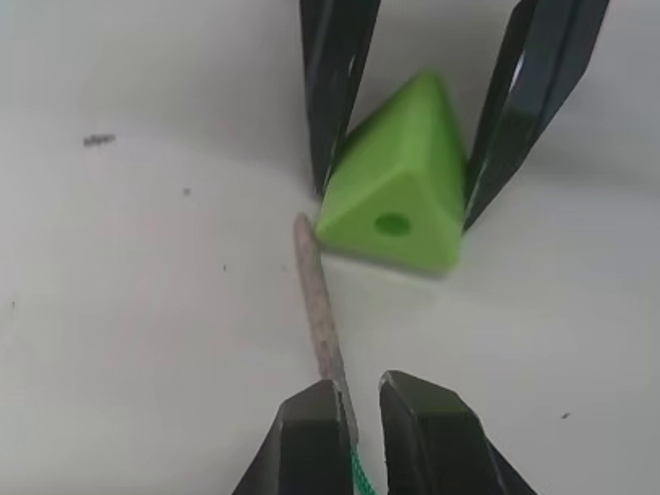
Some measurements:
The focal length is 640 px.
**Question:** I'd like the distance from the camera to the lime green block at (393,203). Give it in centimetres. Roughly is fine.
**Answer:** Around 12 centimetres.

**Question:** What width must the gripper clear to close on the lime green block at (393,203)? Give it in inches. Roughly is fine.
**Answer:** Close to 1 inch.

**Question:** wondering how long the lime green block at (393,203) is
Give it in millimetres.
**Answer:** Roughly 39 millimetres.

